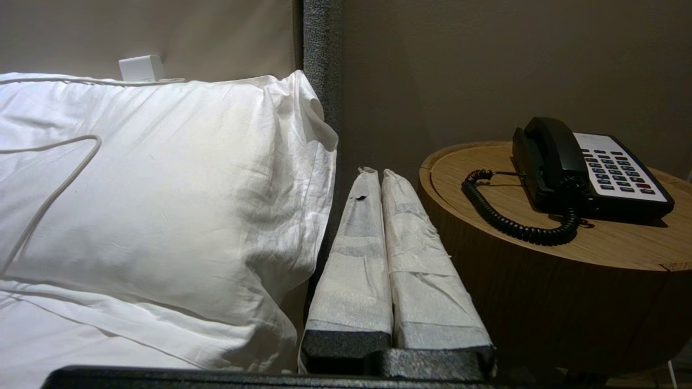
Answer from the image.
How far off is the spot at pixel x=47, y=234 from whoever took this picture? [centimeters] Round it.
32
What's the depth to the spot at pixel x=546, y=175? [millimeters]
442
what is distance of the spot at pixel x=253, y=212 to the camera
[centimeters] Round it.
35
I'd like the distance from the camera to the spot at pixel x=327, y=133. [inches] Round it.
20
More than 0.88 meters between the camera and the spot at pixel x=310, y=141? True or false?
false
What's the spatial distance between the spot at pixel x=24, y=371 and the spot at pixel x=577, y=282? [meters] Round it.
0.47
